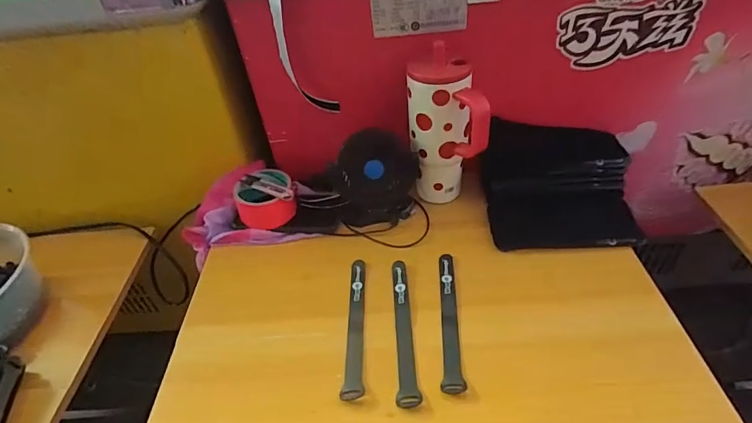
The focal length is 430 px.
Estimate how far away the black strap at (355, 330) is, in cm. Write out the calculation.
Opposite edges: (363, 262), (350, 401)
True size ≈ 17.1 cm
Apparent size = √((363 - 350)² + (401 - 262)²) = 140 px
Depth = focal length × true size / apparent size = 430 × 17.1 / 140 = 52.5 cm
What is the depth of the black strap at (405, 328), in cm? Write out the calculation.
Opposite edges: (405, 263), (409, 409)
True size ≈ 17.3 cm
Apparent size = √((409 - 405)² + (409 - 263)²) = 146 px
Depth = focal length × true size / apparent size = 430 × 17.3 / 146 = 51.0 cm
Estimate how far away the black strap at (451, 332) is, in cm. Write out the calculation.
Opposite edges: (452, 256), (454, 394)
True size ≈ 16.7 cm
Apparent size = √((454 - 452)² + (394 - 256)²) = 138 px
Depth = focal length × true size / apparent size = 430 × 16.7 / 138 = 52.0 cm
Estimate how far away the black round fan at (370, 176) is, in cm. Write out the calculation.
Opposite edges: (372, 127), (372, 224)
True size ≈ 14.3 cm
Apparent size = 224 - 127 = 97 px
Depth = focal length × true size / apparent size = 430 × 14.3 / 97 = 63.4 cm
